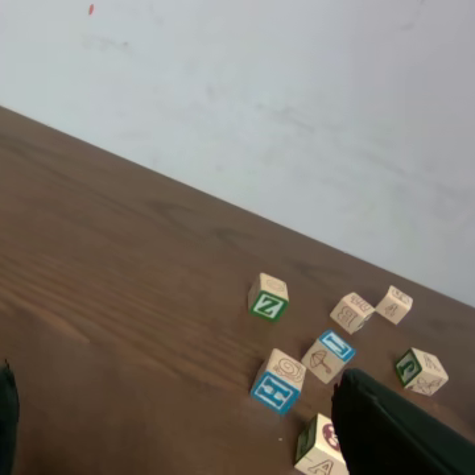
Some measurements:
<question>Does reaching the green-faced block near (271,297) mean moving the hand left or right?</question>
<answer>Right</answer>
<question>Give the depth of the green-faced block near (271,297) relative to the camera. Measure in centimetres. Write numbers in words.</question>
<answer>Forty-one centimetres</answer>
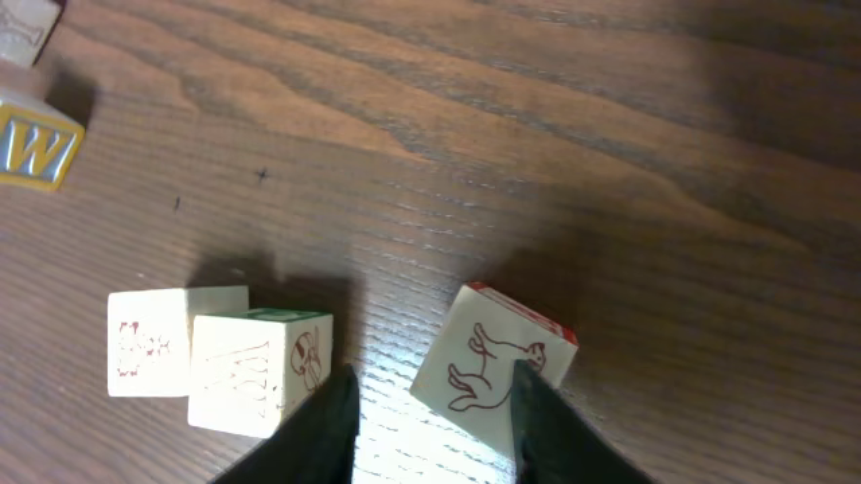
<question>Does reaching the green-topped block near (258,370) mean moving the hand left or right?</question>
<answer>Left</answer>
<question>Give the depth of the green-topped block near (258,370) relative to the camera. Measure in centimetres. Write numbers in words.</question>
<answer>Twelve centimetres</answer>
